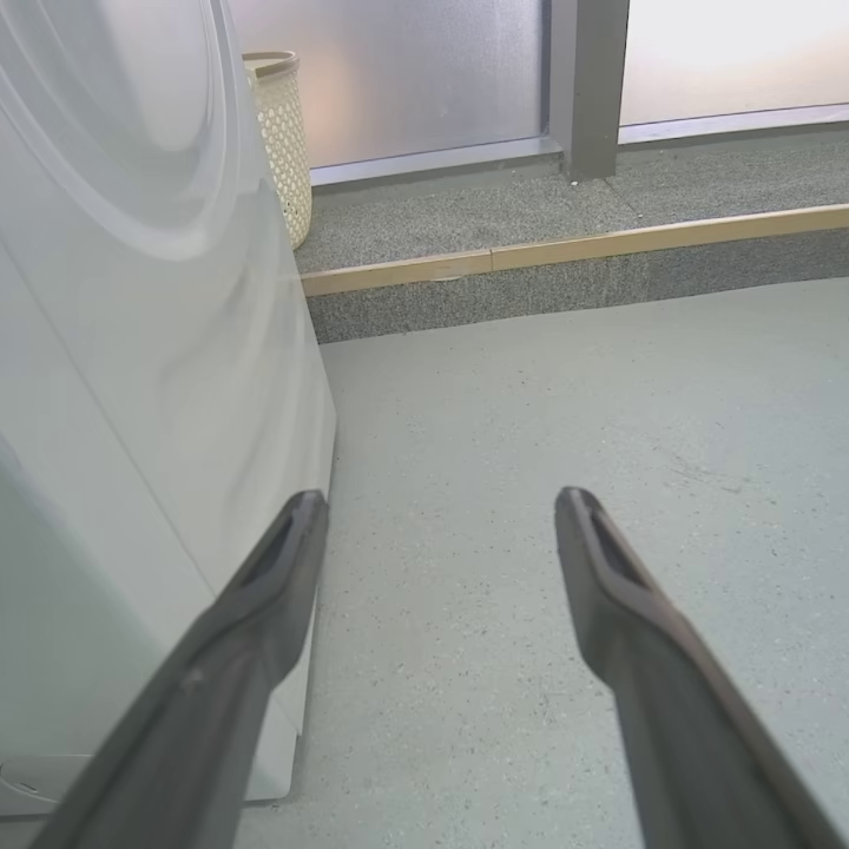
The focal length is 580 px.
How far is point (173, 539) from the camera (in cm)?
29.4
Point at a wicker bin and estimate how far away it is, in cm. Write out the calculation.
Location: (268, 66)
Opposite edges: (268, 52), (310, 218)
Span in the image = sqrt((310 - 268)**2 + (218 - 52)**2) = 171 px
Physical span ~ 22.9 cm
Depth = focal length * physical span / span in the image = 580 * 22.9 / 171 = 77.7 cm
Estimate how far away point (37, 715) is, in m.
0.292
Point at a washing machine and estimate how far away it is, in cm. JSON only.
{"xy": [11, 405], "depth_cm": 19.3}
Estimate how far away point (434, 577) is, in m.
0.571
